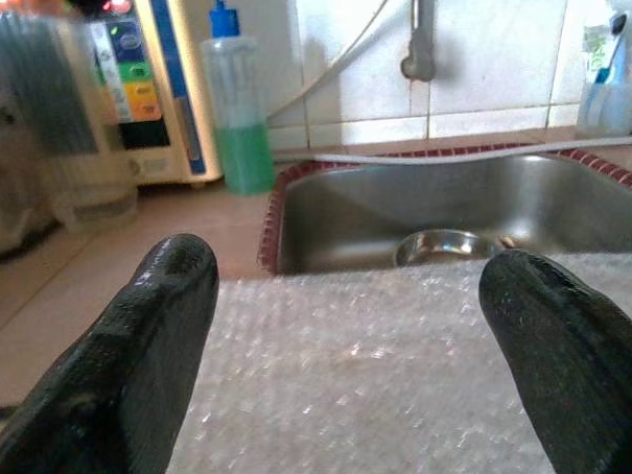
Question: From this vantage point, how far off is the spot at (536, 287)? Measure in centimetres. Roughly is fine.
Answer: Approx. 8 centimetres.

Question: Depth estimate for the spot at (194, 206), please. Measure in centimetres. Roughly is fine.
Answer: Approx. 49 centimetres.

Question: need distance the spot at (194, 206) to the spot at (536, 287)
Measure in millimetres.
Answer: Approx. 451 millimetres.

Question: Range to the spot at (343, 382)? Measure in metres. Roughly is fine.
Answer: Approx. 0.22 metres.

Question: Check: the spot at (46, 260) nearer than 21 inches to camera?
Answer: Yep.

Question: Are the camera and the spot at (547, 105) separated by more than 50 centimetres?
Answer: Yep.

